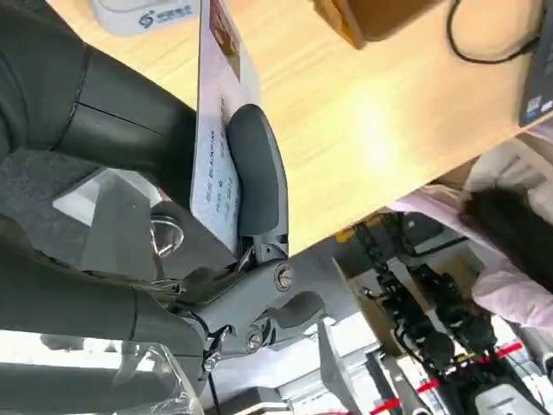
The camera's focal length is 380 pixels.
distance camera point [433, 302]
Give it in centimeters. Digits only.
184.0
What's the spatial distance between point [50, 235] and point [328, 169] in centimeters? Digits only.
136.6
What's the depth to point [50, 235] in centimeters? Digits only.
143.9
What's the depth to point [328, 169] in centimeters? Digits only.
50.6
